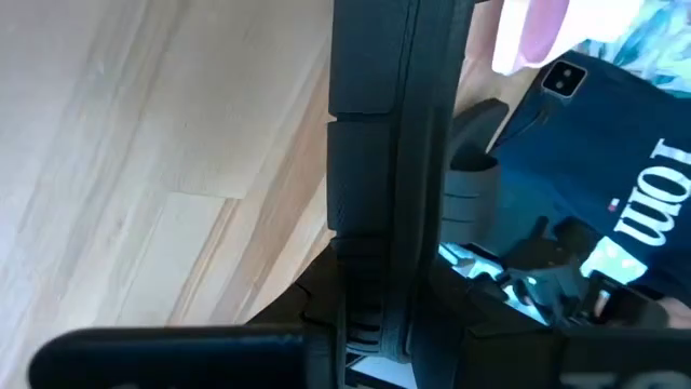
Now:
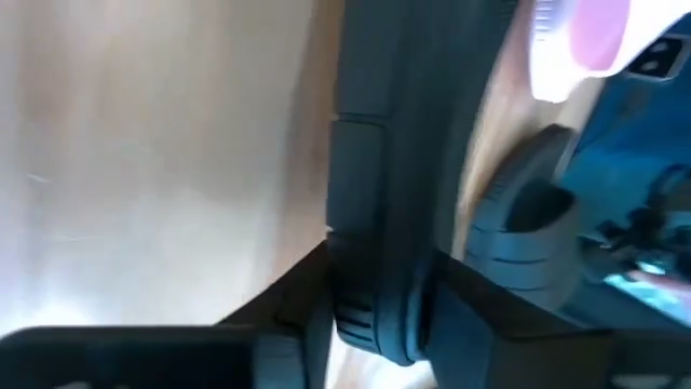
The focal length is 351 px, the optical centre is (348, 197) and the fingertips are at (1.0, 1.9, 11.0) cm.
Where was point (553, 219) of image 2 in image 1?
[482, 169]
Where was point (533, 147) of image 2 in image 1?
[478, 110]
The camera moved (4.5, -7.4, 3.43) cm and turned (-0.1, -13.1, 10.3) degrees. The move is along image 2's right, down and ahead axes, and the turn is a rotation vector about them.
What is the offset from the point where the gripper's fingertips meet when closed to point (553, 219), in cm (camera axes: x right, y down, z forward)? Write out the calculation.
Same point in image 1: (482, 169)
Lens distortion: small
Without the rotation = (482, 169) rotated by (0.1, 13.1, -10.3) degrees = (576, 131)
Shift in y = 131 - 219 = -88 px
Pixels from centre = 131 - 197 = -66 px
Depth = (focal length · move down - pixels from centre · move ahead) / shift = (351 · (-7.4) - (-66) · 3.43) / (-88) = (-2597.4 - (-226.38)) / (-88) = -2371.02 / (-88) = 26.9 cm
Right of the camera ≈ 15.9 cm
Down from the camera ≈ 1.7 cm
From the fingertips = (right, down, depth) - fingertips = (15.9, 1.7, 26.9) - (1.0, 1.9, 11.0) = (14.9, -0.2, 15.9) cm
Between the fingers? no
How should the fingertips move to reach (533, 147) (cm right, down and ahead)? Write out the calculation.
Same point in image 1: (478, 110)
Lens distortion: small
Without the rotation = (478, 110) rotated by (0.1, 13.1, -10.3) degrees = (558, 67)
Shift in y = 67 - 147 = -80 px
Pixels from centre = 67 - 197 = -130 px
Depth = (focal length · move down - pixels from centre · move ahead) / shift = (351 · (-7.4) - (-130) · 3.43) / (-80) = (-2597.4 - (-445.9)) / (-80) = -2151.5 / (-80) = 26.9 cm
Right of the camera ≈ 14.4 cm
Down from the camera ≈ -3.9 cm
From the fingertips = (right, down, depth) - fingertips = (14.4, -3.9, 26.9) - (1.0, 1.9, 11.0) = (13.4, -5.8, 15.9) cm
Between the fingers? no
